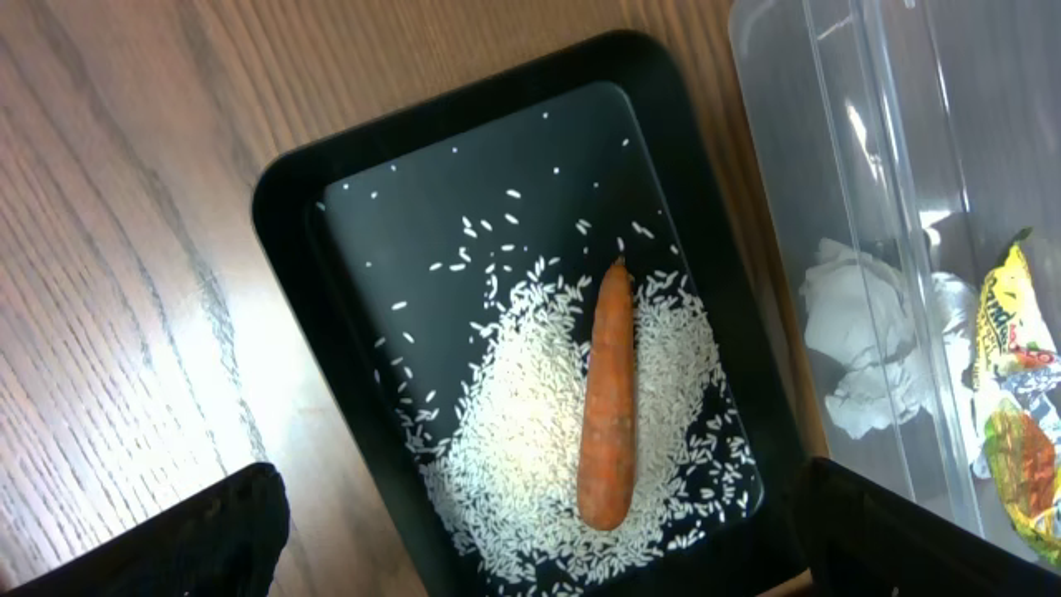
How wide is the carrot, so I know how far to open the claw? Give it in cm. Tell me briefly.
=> Maybe 2.2 centimeters.
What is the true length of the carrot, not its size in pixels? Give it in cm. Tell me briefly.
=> It comes to about 13.1 centimeters.
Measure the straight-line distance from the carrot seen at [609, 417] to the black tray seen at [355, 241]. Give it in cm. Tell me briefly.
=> roughly 14.6 centimeters
